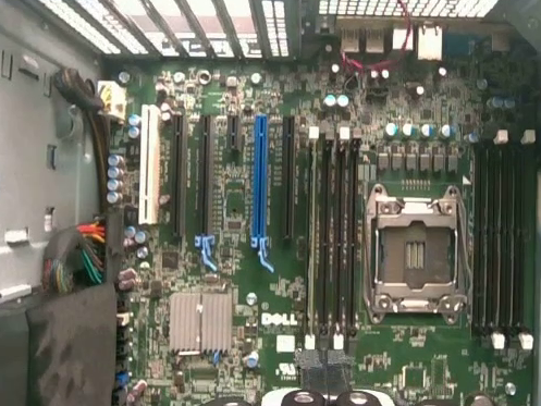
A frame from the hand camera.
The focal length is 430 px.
Prompt: Is pixel column 255, row 256 more remote from the camera than pixel column 56, row 159?
Response: Yes

Prompt: Is pixel column 298, row 156 more remote from the camera than pixel column 69, row 229?
Response: Yes

Prompt: Is pixel column 246, row 31 more remote from the camera than pixel column 192, row 152?
Response: No

Prompt: Find the distance between pixel column 477, row 146 and the camera.
Response: 30.9 centimeters, roughly.

Prompt: How far does pixel column 69, row 229 sit from pixel column 192, row 152?
Response: About 10.0 centimeters apart.

